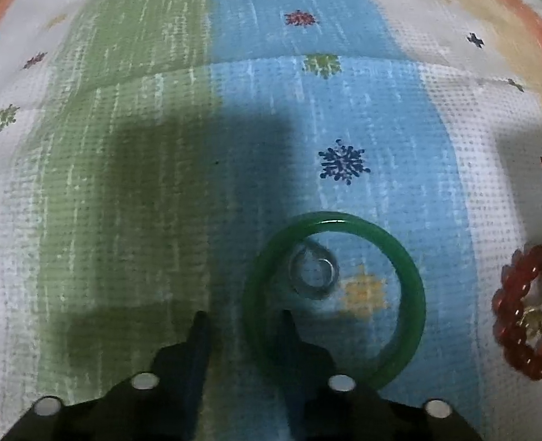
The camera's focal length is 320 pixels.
1. How much distance separates the camera from the surface at (x=293, y=331)?
[A] 14.9 cm [B] 10.2 cm [C] 7.0 cm [D] 4.8 cm
B
2. How far is the surface at (x=331, y=282) from where the picture was taken?
[A] 12.1 cm [B] 5.9 cm [C] 2.8 cm [D] 25.1 cm
A
3. Depth of the surface at (x=477, y=75) from the viewer?
[A] 16.7 cm [B] 11.4 cm
A
4. Can you see whether the surface at (x=346, y=357) or the surface at (x=342, y=113) is farther from the camera?
[A] the surface at (x=342, y=113) [B] the surface at (x=346, y=357)
A
5. What distance is the surface at (x=304, y=213) from the camera at?
[A] 13.1 cm [B] 27.6 cm [C] 6.2 cm
A
6. The surface at (x=26, y=147) — depth?
[A] 13.5 cm [B] 20.2 cm [C] 30.4 cm [D] 9.0 cm
A
